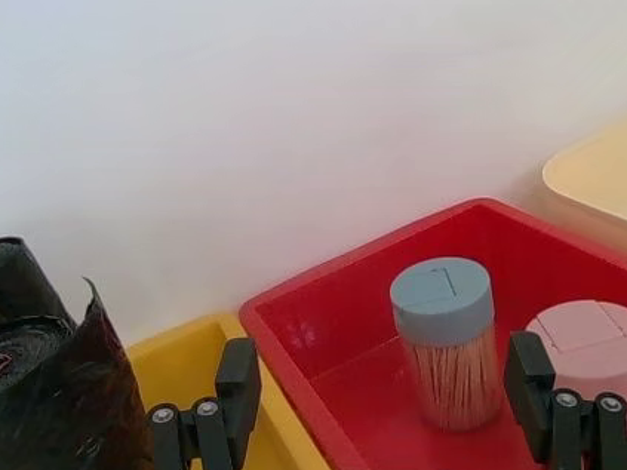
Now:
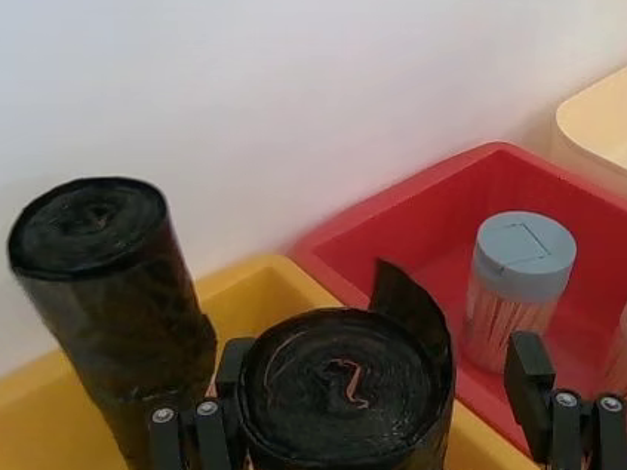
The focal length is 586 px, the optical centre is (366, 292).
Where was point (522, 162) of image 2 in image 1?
[498, 215]
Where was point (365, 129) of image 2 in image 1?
[306, 196]
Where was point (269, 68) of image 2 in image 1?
[181, 150]
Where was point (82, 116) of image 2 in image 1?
[8, 198]
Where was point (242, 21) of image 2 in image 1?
[144, 114]
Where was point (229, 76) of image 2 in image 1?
[140, 159]
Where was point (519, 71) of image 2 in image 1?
[496, 128]
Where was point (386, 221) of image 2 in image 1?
[341, 280]
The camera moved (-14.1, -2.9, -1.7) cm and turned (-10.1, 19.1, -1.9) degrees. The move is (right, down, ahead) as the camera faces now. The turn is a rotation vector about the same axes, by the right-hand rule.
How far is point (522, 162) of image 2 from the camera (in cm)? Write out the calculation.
Match in image 1: (498, 215)
Lens distortion: small
Without the rotation = (498, 215) rotated by (10.1, -19.1, 1.9) degrees = (305, 109)
Shift in x = 305 - 522 = -217 px
Pixels from centre = 305 - 366 = -61 px
Depth = (focal length · move right - pixels from centre · move ahead) / shift = (586 · (-14.1) - (-61) · (-1.7)) / (-217) = (-8262.6 - 103.7) / (-217) = -8366.3 / (-217) = 38.6 cm
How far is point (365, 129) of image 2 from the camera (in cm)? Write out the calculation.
Match in image 1: (306, 196)
Lens distortion: small
Without the rotation = (306, 196) rotated by (10.1, -19.1, 1.9) degrees = (90, 63)
Shift in x = 90 - 365 = -275 px
Pixels from centre = 90 - 366 = -276 px
Depth = (focal length · move right - pixels from centre · move ahead) / shift = (586 · (-14.1) - (-276) · (-1.7)) / (-275) = (-8262.6 - 469.2) / (-275) = -8731.8 / (-275) = 31.8 cm
